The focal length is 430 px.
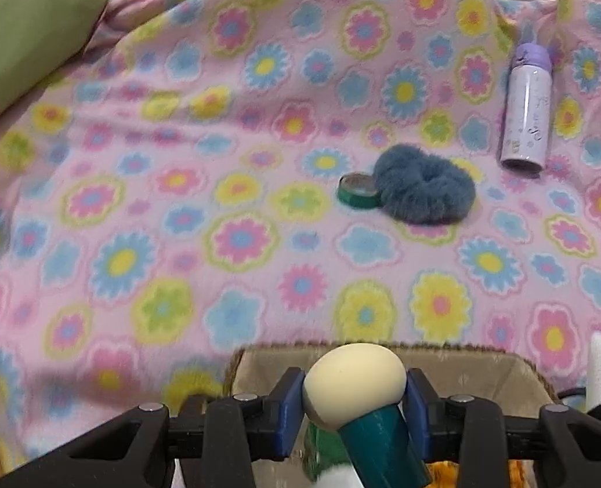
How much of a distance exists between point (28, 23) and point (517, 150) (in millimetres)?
655

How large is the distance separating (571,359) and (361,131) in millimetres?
387

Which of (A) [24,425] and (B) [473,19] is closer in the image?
(A) [24,425]

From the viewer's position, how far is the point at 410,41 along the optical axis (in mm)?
530

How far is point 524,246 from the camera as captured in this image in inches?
16.54

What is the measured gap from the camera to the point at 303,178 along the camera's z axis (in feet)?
1.602

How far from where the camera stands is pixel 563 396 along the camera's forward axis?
273 millimetres

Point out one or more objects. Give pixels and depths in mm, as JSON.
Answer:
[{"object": "blanket", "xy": [180, 224], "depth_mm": 401}, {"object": "sponge applicator", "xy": [357, 383], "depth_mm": 127}, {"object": "basket", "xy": [525, 372], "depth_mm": 294}, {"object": "small green tin", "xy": [358, 188], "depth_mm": 456}, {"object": "purple bottle", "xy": [527, 111], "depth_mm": 516}, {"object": "blue scrunchie", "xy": [423, 188], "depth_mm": 423}]

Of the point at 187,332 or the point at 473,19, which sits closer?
the point at 187,332

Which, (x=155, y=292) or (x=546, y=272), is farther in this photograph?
(x=546, y=272)

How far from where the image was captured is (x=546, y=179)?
52.6 centimetres

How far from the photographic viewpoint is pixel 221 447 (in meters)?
0.079

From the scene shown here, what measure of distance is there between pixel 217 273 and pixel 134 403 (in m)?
0.126

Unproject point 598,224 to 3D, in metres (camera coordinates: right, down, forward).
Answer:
(0.370, -0.032, 0.447)

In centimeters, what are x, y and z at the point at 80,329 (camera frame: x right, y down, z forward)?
(-18.1, 6.5, 31.4)

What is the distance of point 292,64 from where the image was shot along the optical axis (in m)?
0.543

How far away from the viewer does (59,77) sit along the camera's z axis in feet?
1.640

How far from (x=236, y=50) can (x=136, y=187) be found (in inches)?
9.68
